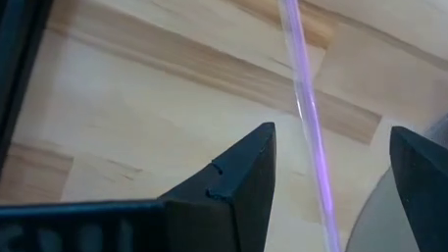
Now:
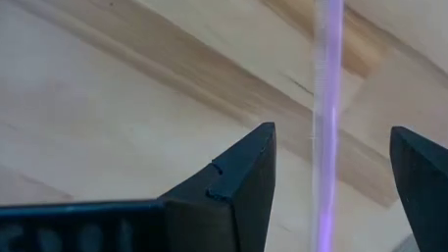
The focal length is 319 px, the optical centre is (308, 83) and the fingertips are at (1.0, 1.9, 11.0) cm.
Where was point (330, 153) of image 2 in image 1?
[312, 108]
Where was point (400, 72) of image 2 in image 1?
[352, 39]
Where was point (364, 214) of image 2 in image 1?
[349, 152]
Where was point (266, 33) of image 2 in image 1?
[248, 30]
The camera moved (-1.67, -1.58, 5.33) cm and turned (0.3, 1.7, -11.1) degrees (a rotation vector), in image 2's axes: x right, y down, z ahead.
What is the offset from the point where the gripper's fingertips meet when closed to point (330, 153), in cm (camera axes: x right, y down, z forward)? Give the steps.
In image 1: (312, 108)
Lens distortion: small
Without the rotation = (312, 108) rotated by (-0.3, -1.7, 11.1) degrees = (298, 109)
Parallax in y = 109 − 153 = -44 px
Pixels from centre = 109 − 83 = 26 px
Depth = (focal length × move down − pixels from centre × move ahead) / parallax = (319 × (-1.58) − 26 × 5.33) / (-44) = (-504.02 − 138.58) / (-44) = -642.6 / (-44) = 14.6 cm
Right of the camera = (x − centre x) × depth / focal length = (330 − 308) × 14.6 / 319 = 1.0 cm
Down from the camera = (y − centre y) × depth / focal length = (153 − 83) × 14.6 / 319 = 3.2 cm
From the fingertips = (right, down, depth) − fingertips = (1.0, 3.2, 14.6) − (1.0, 1.9, 11.0) = (0.0, 1.3, 3.6) cm
Would closing now pinch that exact spot? no
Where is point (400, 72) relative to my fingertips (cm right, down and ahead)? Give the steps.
In image 1: (352, 39)
Lens distortion: small
Without the rotation = (352, 39) rotated by (-0.3, -1.7, 11.1) degrees = (350, 49)
Parallax in x = 350 − 400 = -50 px
Pixels from centre = 350 − 308 = 42 px
Depth = (focal length × move right − pixels from centre × move ahead) / parallax = (319 × (-1.67) − 42 × 5.33) / (-50) = (-532.73 − 223.86) / (-50) = -756.59 / (-50) = 15.1 cm
Right of the camera = (x − centre x) × depth / focal length = (400 − 308) × 15.1 / 319 = 4.4 cm
Down from the camera = (y − centre y) × depth / focal length = (72 − 83) × 15.1 / 319 = -0.5 cm
From the fingertips = (right, down, depth) − fingertips = (4.4, -0.5, 15.1) − (1.0, 1.9, 11.0) = (3.4, -2.4, 4.1) cm
Would closing now pinch that exact spot? no
